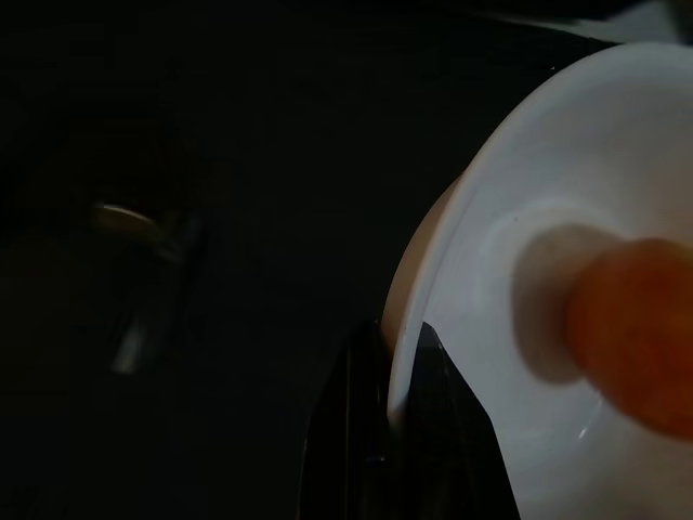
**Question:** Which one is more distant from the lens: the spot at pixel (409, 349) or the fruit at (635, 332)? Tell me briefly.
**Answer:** The fruit at (635, 332) is further away.

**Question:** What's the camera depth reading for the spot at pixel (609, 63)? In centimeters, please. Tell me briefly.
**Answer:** Looks like 8.0 cm.

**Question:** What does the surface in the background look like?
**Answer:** Very dark, almost black

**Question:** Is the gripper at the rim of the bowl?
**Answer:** Yes, its dark fingers are at the bowl's rim.

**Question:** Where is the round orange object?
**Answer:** In the white bowl

